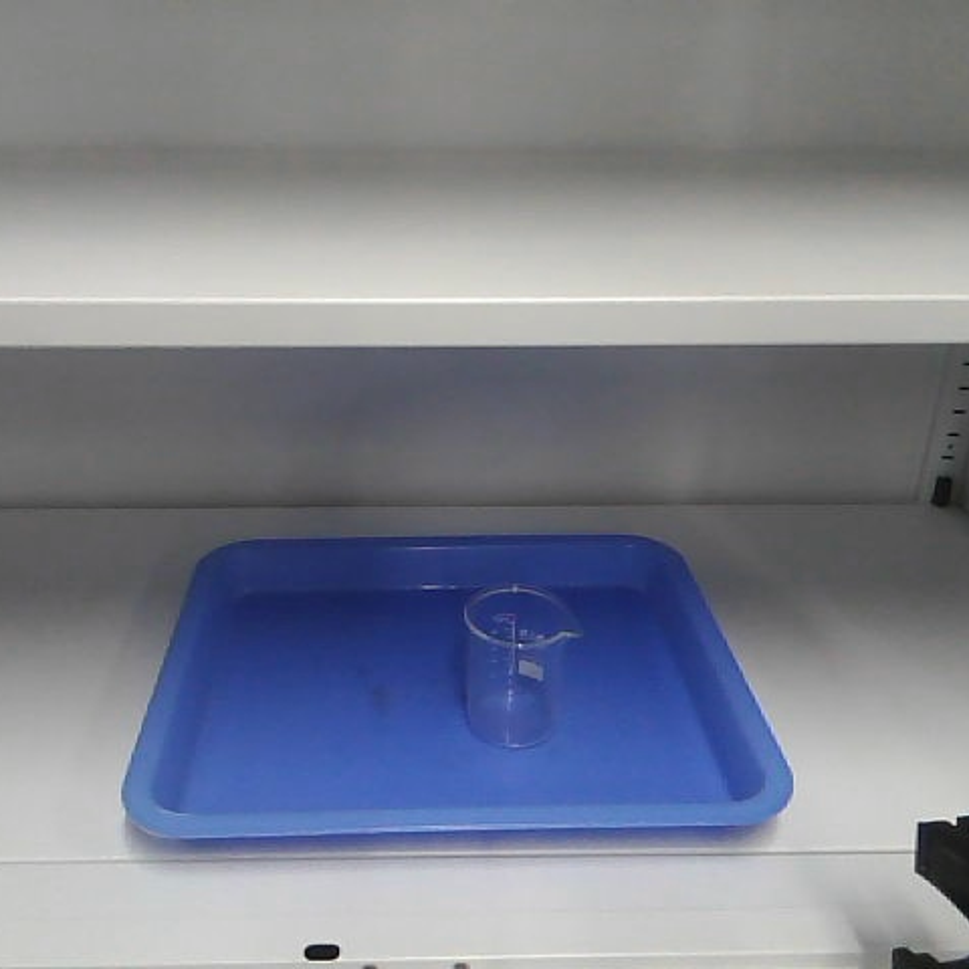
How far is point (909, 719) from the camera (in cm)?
58.4
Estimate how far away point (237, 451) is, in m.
0.799
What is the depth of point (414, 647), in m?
0.638
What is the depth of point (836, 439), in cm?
80.8
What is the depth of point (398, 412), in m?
0.790
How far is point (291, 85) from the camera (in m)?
0.685
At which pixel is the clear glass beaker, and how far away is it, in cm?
(509, 689), 58.9 cm
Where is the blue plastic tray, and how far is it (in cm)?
(299, 691), 59.6 cm
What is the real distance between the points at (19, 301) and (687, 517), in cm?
55.6
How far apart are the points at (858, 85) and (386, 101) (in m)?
0.329
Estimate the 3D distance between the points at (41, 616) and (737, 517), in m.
0.525
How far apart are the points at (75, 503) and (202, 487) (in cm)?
10.5
